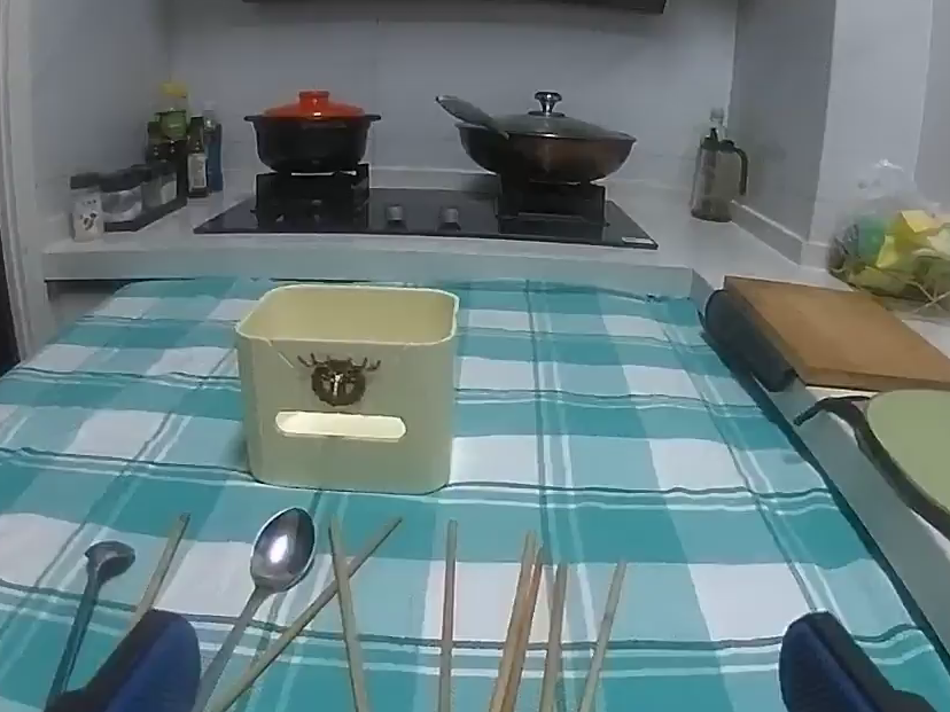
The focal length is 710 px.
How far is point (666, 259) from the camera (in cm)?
101.8
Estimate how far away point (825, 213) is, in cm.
102.2
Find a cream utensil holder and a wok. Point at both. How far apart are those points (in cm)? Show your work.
Cream utensil holder: pixel (348, 370), depth ≈ 48.0 cm
Wok: pixel (545, 142), depth ≈ 107.4 cm
Difference across the image ≈ 44.1 cm
Depth difference = 107.4 − 48.0 = 59.4 cm
Total distance = √(difference across the image² + depth difference²) = √(44.1² + 59.4²) = 74.0 cm
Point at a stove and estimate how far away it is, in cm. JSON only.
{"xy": [290, 204], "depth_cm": 116.5}
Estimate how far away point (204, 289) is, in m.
0.945
